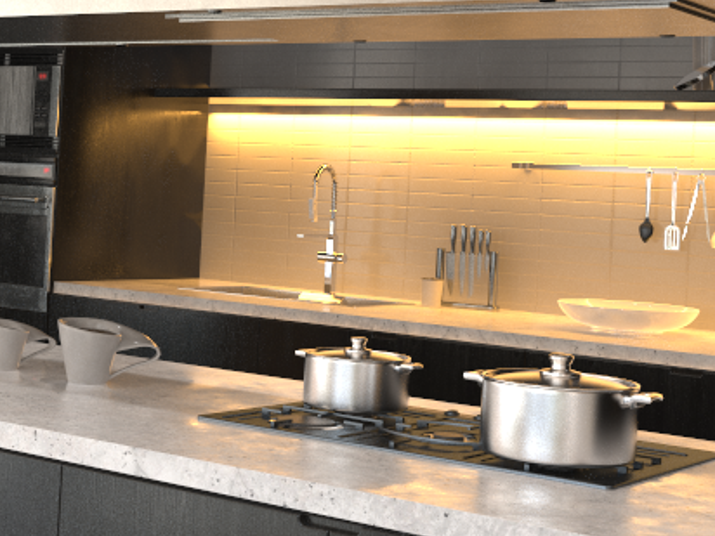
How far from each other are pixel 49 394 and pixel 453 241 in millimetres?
3440

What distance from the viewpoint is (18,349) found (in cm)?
340

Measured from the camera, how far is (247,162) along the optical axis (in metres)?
7.07

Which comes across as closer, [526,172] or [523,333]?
[523,333]

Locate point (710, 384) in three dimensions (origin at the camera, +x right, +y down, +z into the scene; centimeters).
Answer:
(107, 35, 488)

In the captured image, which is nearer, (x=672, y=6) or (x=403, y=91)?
(x=672, y=6)

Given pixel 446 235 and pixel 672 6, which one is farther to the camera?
pixel 446 235

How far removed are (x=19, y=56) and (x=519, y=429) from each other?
4433mm

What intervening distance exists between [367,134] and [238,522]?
4416 millimetres

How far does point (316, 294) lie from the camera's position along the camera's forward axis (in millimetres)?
6599

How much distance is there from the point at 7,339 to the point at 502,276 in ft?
10.8

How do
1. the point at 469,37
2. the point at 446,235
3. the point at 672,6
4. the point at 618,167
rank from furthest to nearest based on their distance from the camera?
1. the point at 446,235
2. the point at 618,167
3. the point at 469,37
4. the point at 672,6

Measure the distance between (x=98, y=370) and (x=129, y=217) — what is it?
3579mm

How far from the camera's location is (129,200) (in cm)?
675

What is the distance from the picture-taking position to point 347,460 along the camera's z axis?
2.55m

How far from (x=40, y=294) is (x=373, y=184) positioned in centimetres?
151

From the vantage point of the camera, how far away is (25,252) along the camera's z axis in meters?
6.45

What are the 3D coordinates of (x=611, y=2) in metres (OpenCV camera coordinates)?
(0.39, -0.41, 2.39)

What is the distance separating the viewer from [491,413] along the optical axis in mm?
2582

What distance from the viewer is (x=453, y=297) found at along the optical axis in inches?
250

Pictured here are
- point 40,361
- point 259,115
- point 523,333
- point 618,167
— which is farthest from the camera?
point 259,115

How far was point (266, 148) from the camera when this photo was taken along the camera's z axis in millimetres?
7009

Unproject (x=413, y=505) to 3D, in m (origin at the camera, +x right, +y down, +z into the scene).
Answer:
(0.08, 0.34, 2.25)
